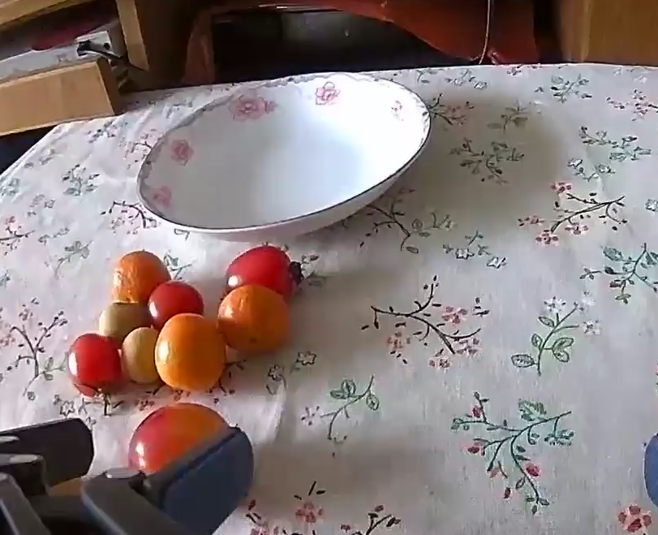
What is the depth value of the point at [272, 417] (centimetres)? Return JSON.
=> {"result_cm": 25.6}
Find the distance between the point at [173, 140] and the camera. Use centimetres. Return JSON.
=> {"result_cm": 40.5}
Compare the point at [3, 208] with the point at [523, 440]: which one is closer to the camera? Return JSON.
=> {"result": "point at [523, 440]"}
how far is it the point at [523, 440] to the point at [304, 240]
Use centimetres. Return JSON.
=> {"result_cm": 17.4}
